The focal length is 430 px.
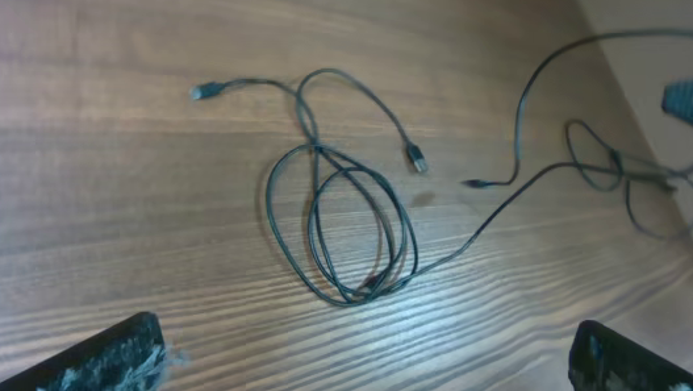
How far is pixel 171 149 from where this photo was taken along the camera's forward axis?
325 millimetres

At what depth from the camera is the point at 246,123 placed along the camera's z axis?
1.201ft

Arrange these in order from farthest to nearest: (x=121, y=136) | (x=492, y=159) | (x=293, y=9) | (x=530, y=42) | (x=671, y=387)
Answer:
(x=530, y=42), (x=492, y=159), (x=293, y=9), (x=121, y=136), (x=671, y=387)

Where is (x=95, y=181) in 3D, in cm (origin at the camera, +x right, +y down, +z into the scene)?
(-16.6, -1.0, 29.2)

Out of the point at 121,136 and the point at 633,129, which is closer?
the point at 121,136

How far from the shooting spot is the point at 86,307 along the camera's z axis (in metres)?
0.27

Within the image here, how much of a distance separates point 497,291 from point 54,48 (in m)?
0.44

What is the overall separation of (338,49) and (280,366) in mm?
318

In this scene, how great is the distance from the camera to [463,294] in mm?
421

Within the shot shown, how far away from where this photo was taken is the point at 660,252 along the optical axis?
679mm

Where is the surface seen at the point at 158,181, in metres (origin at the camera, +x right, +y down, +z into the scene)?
(-0.134, -0.010, 0.313)

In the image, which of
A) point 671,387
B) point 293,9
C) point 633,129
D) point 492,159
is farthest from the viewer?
point 633,129

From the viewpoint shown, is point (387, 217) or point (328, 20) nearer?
point (387, 217)

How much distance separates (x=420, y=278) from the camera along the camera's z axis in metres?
0.40

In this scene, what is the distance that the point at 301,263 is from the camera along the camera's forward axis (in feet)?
1.13

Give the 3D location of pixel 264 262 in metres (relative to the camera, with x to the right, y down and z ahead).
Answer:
(-0.062, 0.051, 0.331)

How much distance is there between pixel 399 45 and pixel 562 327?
38.6 cm

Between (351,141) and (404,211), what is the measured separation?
8.6 cm

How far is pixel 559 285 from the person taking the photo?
19.97 inches

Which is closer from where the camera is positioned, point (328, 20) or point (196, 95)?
point (196, 95)

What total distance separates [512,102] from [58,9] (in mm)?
533

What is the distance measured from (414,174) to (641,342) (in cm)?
40.9

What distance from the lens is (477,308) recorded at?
42.5cm
